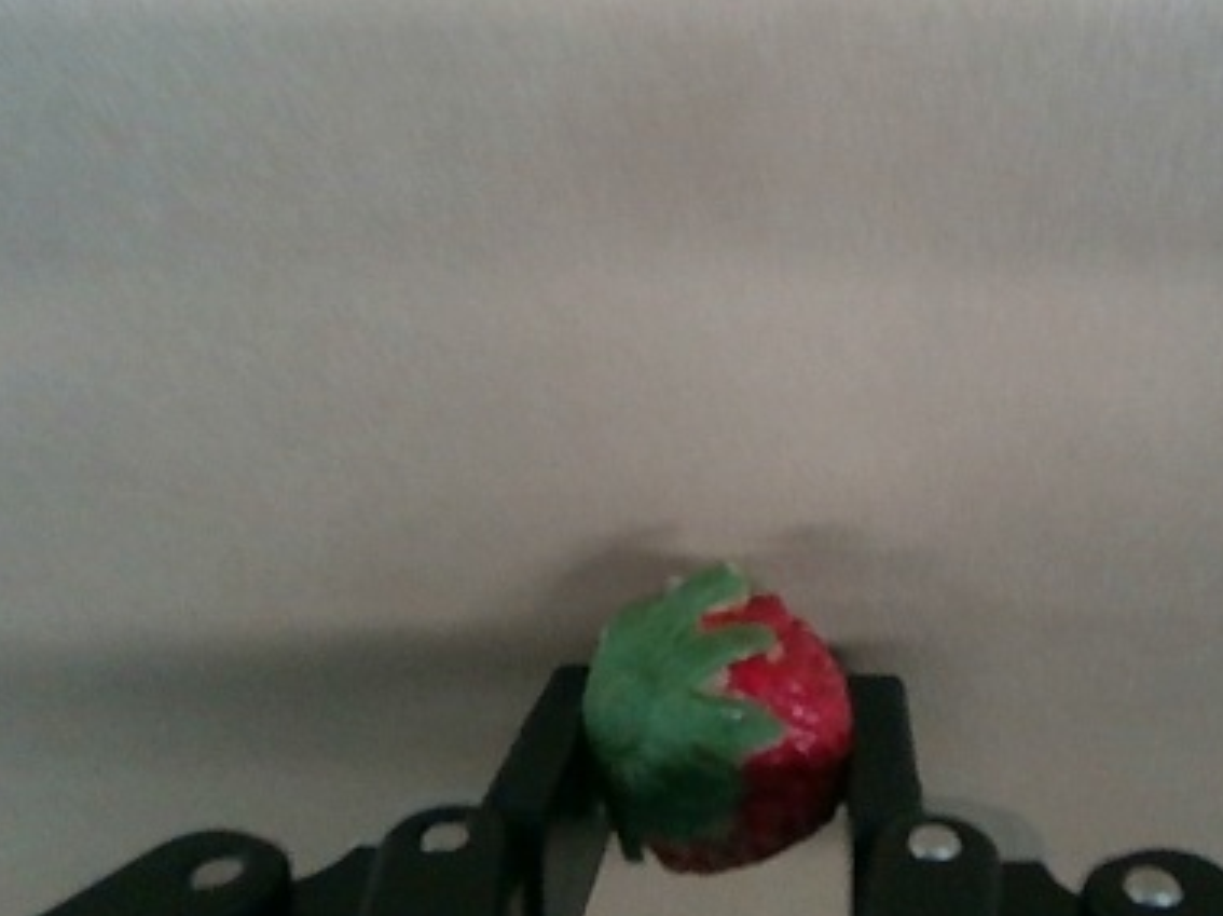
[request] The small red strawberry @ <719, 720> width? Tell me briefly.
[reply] My estimate is 1.2in.
